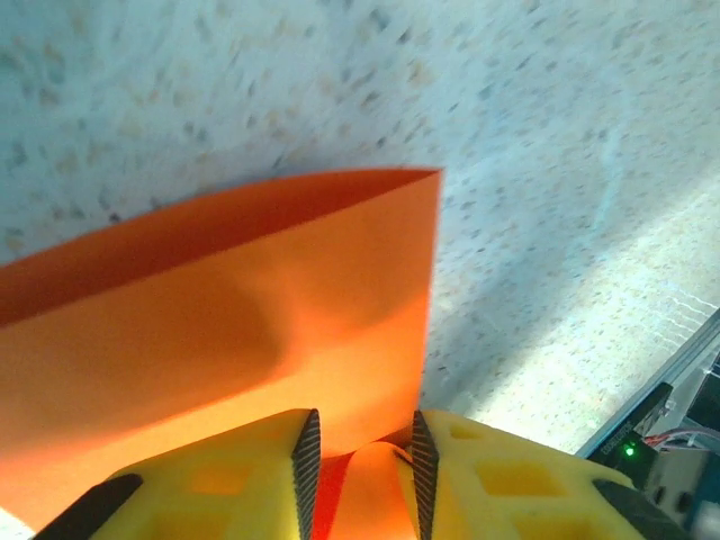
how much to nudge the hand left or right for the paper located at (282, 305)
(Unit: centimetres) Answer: 1.9cm to the left, roughly.
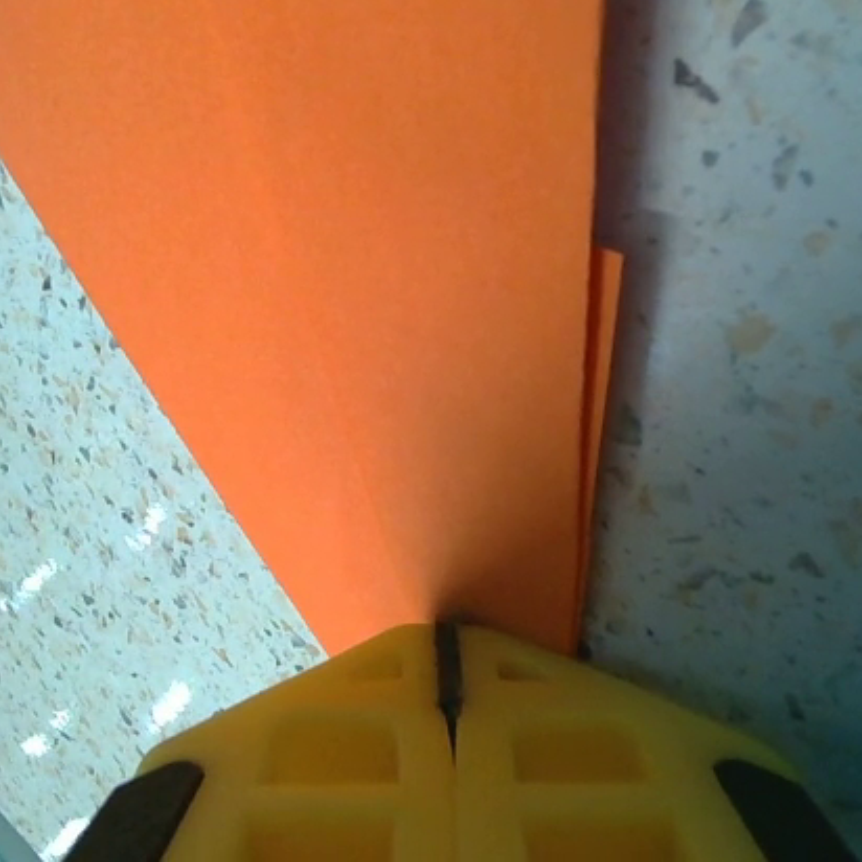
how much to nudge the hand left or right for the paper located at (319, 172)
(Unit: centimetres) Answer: 1.4cm to the left, roughly.
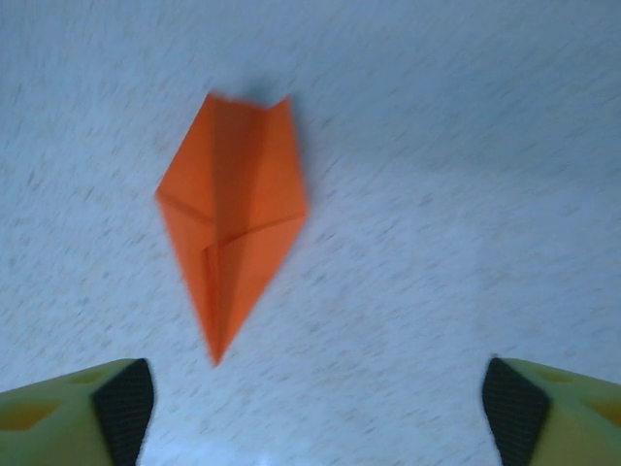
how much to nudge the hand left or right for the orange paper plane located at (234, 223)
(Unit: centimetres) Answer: 6.0cm to the left, roughly.
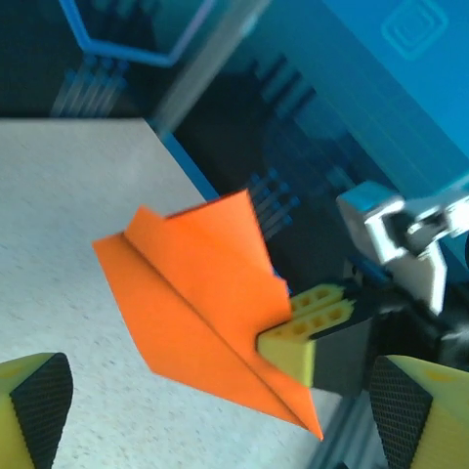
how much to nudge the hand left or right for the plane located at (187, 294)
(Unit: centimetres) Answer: 2.1cm to the left, roughly.
